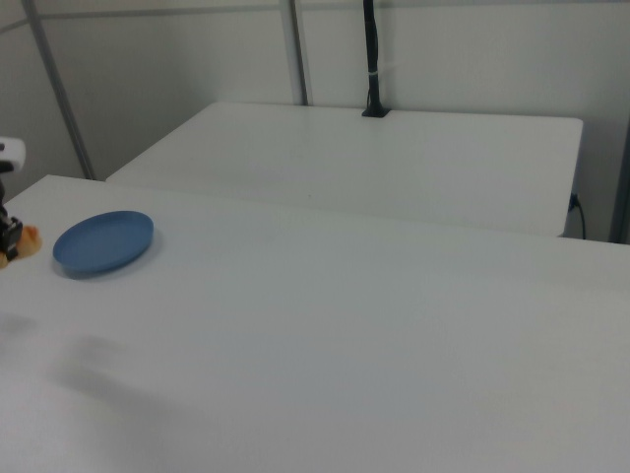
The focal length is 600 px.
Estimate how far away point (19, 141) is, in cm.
96.3
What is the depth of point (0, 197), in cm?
97.2
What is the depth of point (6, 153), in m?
0.928
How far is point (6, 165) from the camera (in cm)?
92.5
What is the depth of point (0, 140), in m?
0.949
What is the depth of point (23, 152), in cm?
95.1
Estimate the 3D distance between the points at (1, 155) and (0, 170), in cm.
2.5
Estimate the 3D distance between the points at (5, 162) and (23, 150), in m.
0.041
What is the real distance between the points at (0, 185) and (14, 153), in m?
0.074
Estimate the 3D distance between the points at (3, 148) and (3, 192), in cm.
8.3
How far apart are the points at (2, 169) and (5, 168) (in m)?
0.005
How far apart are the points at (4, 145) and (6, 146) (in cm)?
0.4
